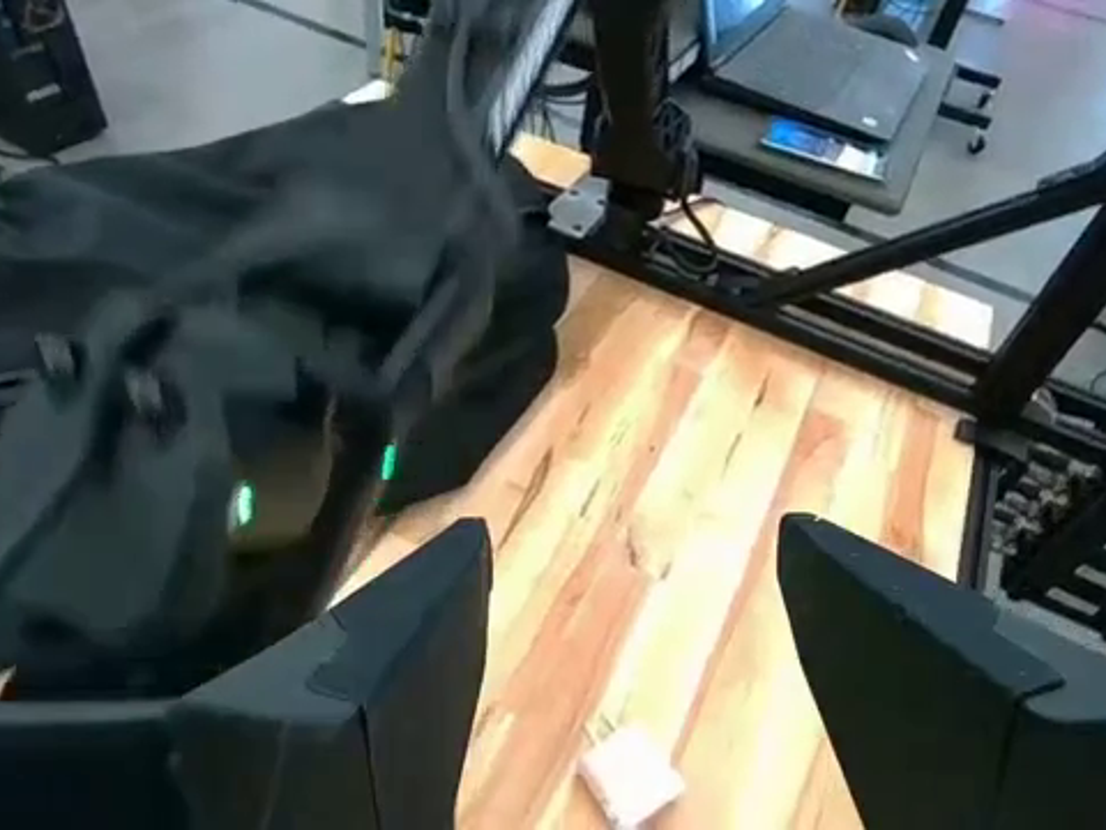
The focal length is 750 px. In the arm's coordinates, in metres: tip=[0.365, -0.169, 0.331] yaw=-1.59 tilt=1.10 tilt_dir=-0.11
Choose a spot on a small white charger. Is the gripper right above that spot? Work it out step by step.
Small white charger: at (632, 768)
Where the gripper would land: below the image
Offset right in the image ~ 0.078 m
Offset up in the image ~ 0.081 m
Image right, in the arm's axes = (cos(yaw), sin(yaw)) = (cos(-1.59), sin(-1.59)) = (-0.019, -1.000)
Image up, in the arm's axes = (-sin(yaw), cos(yaw)) = (1.000, -0.019)
Move = offset right * image right + offset up * image up = 0.078 * (-0.019, -1.000) + 0.081 * (1.000, -0.019) = (0.080, -0.080) m
Target = tip + move = (0.365, -0.169) + (0.080, -0.080) = (0.445, -0.249) m
Distance to move = sqrt(0.080**2 + (-0.080)**2) = 0.113 m
Lined up (within 0.02 m)? 0.113 >= 0.02, so no
